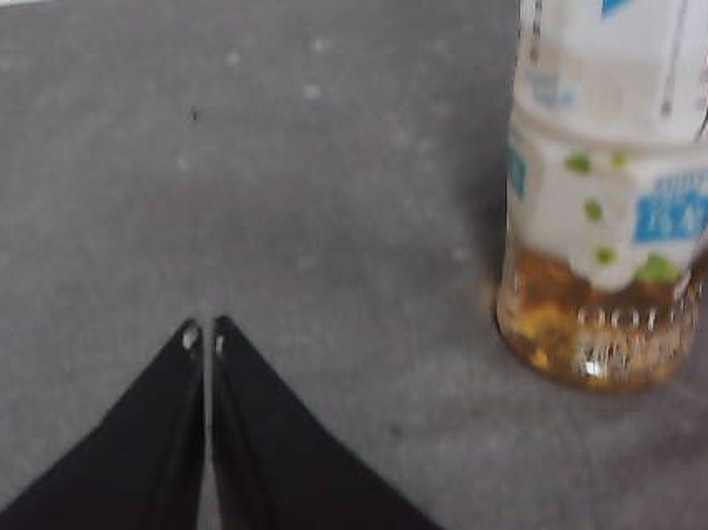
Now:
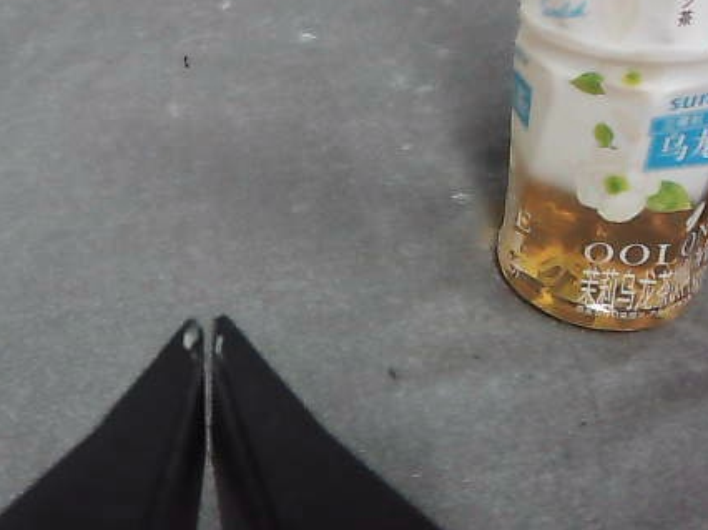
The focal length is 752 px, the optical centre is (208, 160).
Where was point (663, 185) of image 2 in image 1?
[650, 258]
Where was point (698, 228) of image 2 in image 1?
[686, 295]
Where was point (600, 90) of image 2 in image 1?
[589, 170]
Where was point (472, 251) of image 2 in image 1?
[472, 309]
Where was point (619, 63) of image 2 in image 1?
[605, 148]
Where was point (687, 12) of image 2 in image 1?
[667, 105]
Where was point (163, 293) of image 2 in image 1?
hidden
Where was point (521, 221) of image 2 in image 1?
[517, 284]
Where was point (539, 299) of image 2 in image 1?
[535, 360]
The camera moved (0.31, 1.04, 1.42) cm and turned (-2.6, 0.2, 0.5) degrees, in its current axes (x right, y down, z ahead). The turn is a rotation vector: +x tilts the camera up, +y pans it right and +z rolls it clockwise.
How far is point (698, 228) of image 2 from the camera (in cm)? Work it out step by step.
Same point in image 1: (686, 295)
Lens distortion: small
Corrected for the turn = (686, 295) rotated by (2.6, -0.2, -0.5) degrees = (680, 256)
Shift in y = 256 − 228 = 28 px
Pixels from centre = 256 − 160 = 96 px
Depth = (focal length × move down − pixels from centre × move ahead) / shift = (752 × 1.04 − 96 × 1.42) / 28 = (782.08 − 136.32) / 28 = 645.76 / 28 = 23.1 cm
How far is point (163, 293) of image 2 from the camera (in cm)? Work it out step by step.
Same point in image 1: hidden, so can't triangulate
Depth ≈ 29.6 cm
